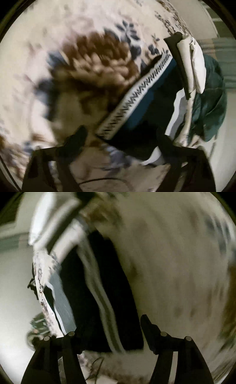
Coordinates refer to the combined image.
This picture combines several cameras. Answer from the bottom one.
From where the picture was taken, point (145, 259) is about 11.9 cm away.
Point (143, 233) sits 11.0 cm from the camera.
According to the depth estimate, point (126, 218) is 11.5 cm from the camera.
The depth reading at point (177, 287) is 10.3 cm.
